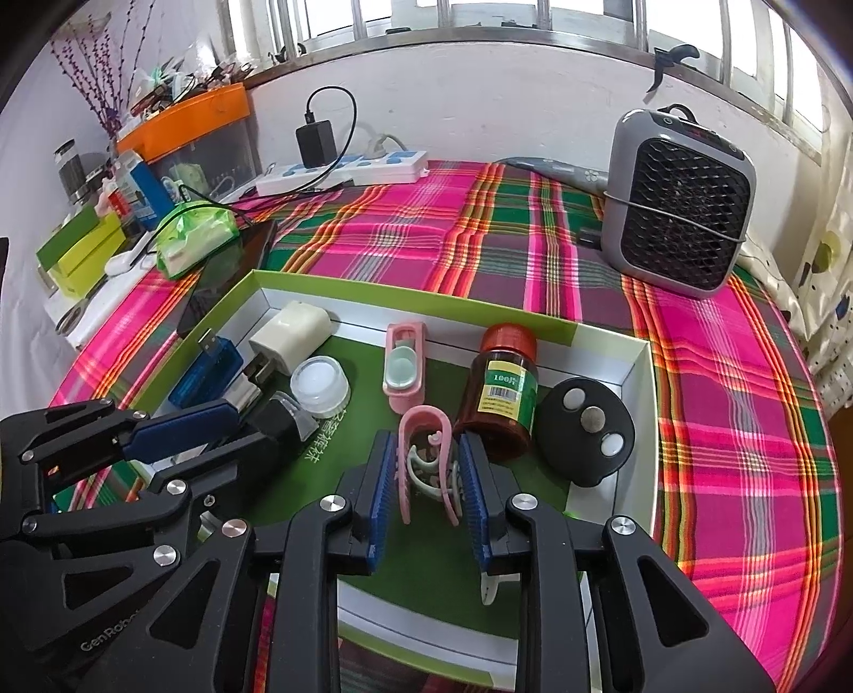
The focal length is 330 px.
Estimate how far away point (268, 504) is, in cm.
12.8
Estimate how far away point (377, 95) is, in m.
0.39
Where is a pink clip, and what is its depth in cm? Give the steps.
Position in the image: (404, 386)
Edges: (384, 368), (424, 368)
Size in pixels = 424 − 384 = 40 px
Physical size ≈ 1.8 cm
Depth = focal length × physical size / size in pixels = 330 × 1.8 / 40 = 14.8 cm
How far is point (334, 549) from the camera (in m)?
0.07
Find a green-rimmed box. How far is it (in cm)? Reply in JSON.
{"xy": [419, 612], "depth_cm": 9.6}
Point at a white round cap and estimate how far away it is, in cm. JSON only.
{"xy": [318, 381], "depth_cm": 15.0}
